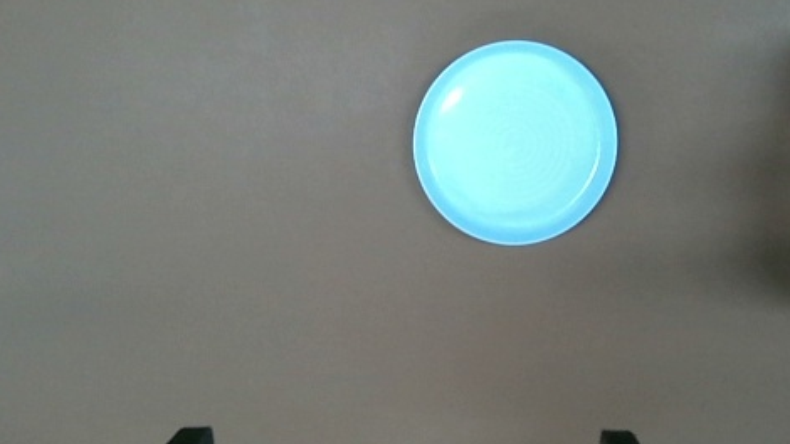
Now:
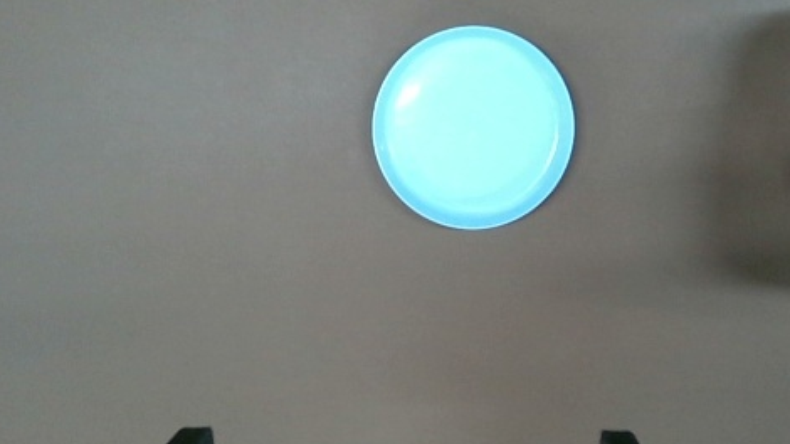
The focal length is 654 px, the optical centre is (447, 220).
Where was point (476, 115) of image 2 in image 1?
[517, 129]
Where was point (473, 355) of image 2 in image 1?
[510, 369]
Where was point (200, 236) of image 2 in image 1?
[242, 245]
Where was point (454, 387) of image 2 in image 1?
[491, 400]
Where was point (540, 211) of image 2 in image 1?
[580, 226]
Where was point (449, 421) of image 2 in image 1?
[485, 433]
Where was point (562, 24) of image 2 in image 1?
[606, 38]
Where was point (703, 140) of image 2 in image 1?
[750, 157]
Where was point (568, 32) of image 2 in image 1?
[613, 46]
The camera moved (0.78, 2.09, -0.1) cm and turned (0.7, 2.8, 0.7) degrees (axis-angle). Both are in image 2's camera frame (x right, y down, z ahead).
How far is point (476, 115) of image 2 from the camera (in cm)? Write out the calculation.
Same point in image 1: (517, 129)
Lens distortion: small
With the camera's turn undone = (517, 129) rotated by (-0.7, -2.8, -0.7) degrees = (484, 137)
Parallax in y = 137 - 115 = 22 px
Pixels from centre = 137 - 220 = -83 px
Depth = (focal length * move down - pixels from centre * move ahead) / parallax = (654 * 2.09 - (-83) * (-0.1)) / 22 = (1366.86 - 8.3) / 22 = 1358.56 / 22 = 61.8 cm
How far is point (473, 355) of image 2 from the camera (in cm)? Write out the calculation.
Same point in image 1: (510, 369)
Lens distortion: small
With the camera's turn undone = (510, 369) rotated by (-0.7, -2.8, -0.7) degrees = (480, 376)
Parallax in y = 376 - 355 = 21 px
Pixels from centre = 376 - 220 = 156 px
Depth = (focal length * move down - pixels from centre * move ahead) / parallax = (654 * 2.09 - 156 * (-0.1)) / 21 = (1366.86 - (-15.6)) / 21 = 1382.46 / 21 = 65.8 cm
